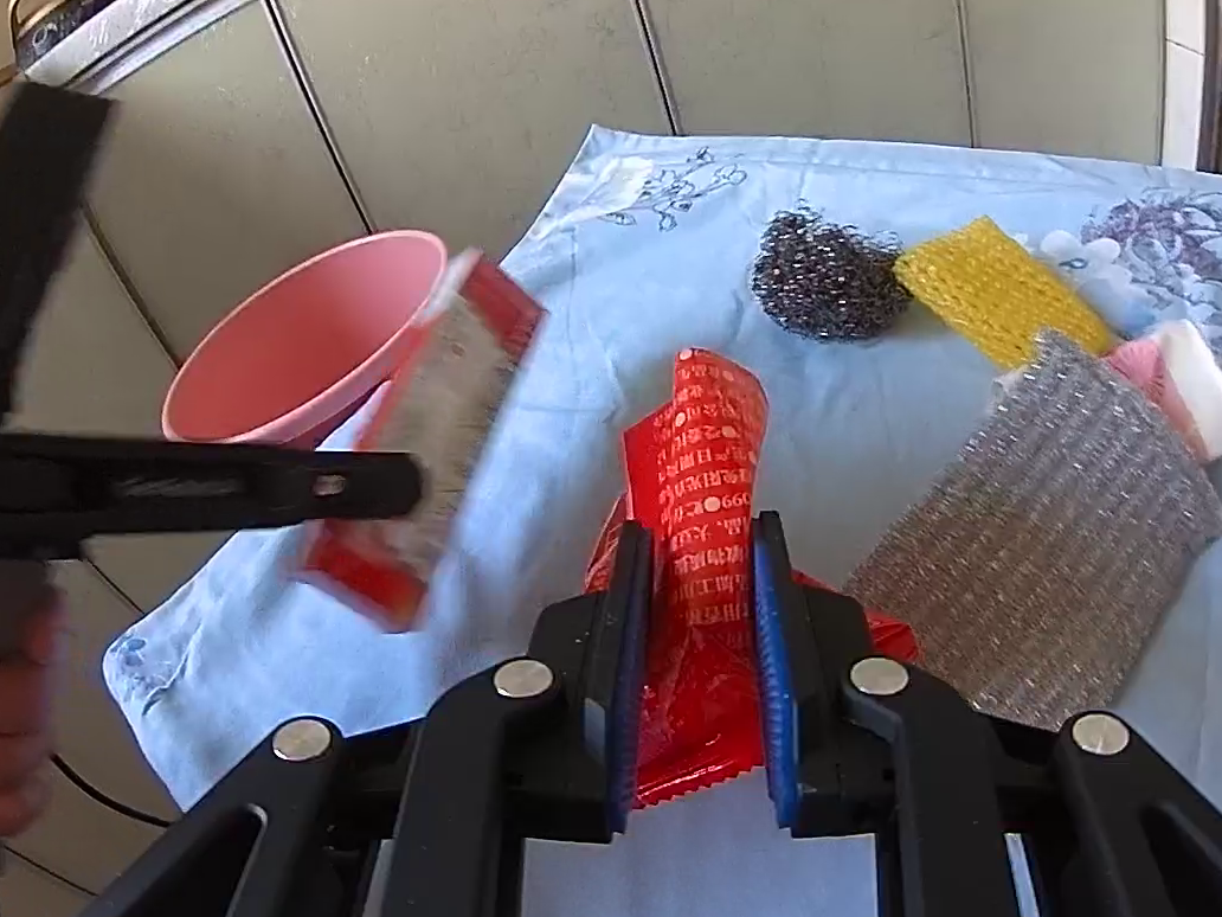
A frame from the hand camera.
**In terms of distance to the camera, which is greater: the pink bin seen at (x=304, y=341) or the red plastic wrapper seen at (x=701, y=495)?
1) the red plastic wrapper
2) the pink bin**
2) the pink bin

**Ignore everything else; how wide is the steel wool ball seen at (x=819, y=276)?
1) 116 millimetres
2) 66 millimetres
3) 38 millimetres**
2) 66 millimetres

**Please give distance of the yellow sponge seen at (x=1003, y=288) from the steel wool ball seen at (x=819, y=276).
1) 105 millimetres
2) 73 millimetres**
2) 73 millimetres

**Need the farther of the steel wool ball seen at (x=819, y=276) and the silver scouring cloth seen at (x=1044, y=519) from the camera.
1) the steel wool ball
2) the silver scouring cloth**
1) the steel wool ball

